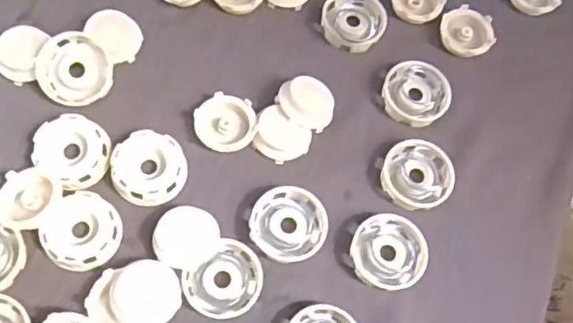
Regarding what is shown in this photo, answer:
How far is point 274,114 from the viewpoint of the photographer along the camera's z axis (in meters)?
0.524

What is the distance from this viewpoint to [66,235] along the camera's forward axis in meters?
0.479

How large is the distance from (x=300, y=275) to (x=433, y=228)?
121 millimetres

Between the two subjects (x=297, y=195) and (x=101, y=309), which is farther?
(x=297, y=195)

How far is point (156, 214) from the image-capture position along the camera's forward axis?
1.635 feet

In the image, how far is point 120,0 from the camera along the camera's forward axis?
0.575 m

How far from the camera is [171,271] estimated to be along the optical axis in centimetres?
47.7

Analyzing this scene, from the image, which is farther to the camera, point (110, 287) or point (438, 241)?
point (438, 241)

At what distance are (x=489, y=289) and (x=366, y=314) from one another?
4.16 inches

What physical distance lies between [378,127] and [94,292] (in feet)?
0.914

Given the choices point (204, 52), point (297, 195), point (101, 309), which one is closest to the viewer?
point (101, 309)

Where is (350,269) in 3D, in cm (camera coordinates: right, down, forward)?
(5.3, 8.9, 49.9)

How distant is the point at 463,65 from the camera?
0.584 metres

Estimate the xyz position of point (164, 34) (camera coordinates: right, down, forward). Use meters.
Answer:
(-0.114, -0.119, 0.570)

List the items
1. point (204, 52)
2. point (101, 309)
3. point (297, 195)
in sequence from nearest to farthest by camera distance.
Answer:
1. point (101, 309)
2. point (297, 195)
3. point (204, 52)

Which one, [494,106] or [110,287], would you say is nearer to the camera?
[110,287]

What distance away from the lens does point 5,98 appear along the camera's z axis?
0.520 meters

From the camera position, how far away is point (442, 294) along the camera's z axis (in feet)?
1.633

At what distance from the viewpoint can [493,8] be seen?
603 millimetres

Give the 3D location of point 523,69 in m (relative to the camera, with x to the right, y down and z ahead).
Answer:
(0.228, -0.088, 0.587)

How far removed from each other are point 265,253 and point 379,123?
0.161m

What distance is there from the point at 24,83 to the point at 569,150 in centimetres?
48.9

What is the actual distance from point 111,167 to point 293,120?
0.156 metres
